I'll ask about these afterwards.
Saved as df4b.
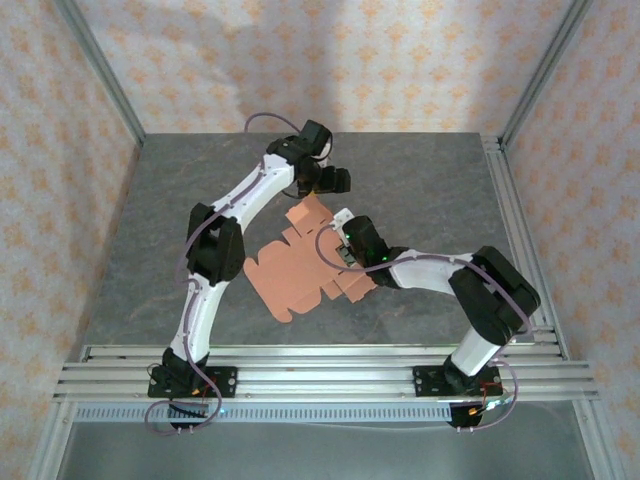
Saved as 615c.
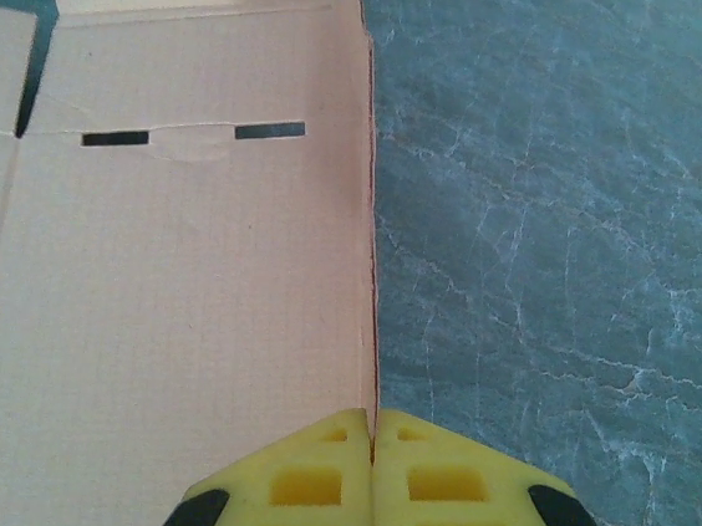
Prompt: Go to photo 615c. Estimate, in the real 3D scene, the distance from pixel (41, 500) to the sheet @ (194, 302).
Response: Just about 59 millimetres.

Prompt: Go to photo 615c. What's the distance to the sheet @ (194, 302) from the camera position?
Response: The depth is 137 millimetres.

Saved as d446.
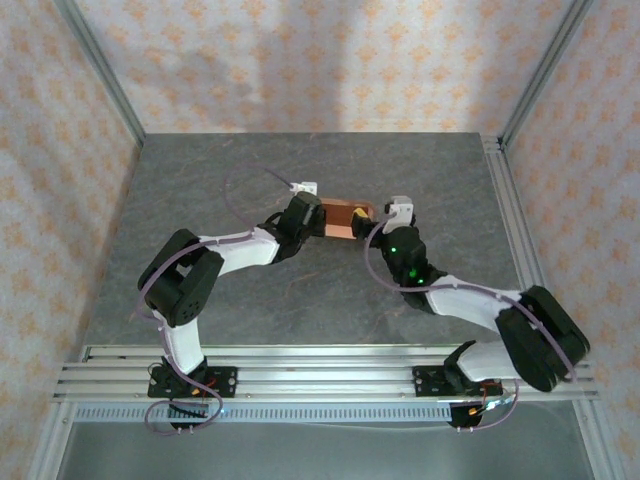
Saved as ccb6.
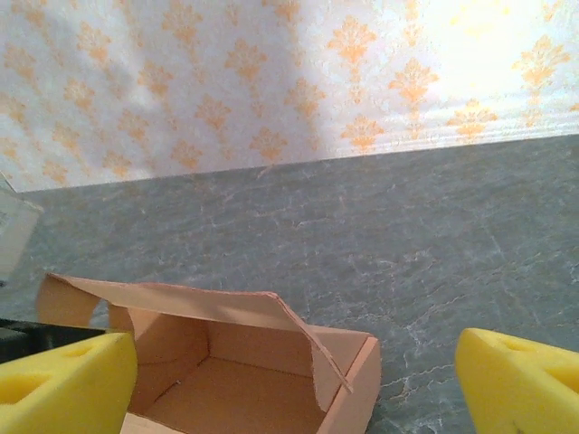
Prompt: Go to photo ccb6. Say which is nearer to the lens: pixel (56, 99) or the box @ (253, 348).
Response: Looks like the box @ (253, 348).

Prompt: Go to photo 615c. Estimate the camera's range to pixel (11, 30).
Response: It's 158 millimetres away.

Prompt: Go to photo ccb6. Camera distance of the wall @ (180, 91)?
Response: Depth: 518 millimetres.

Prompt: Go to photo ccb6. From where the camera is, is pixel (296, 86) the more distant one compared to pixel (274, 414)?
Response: Yep.

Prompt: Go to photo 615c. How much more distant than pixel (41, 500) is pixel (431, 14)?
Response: That's about 106 millimetres.

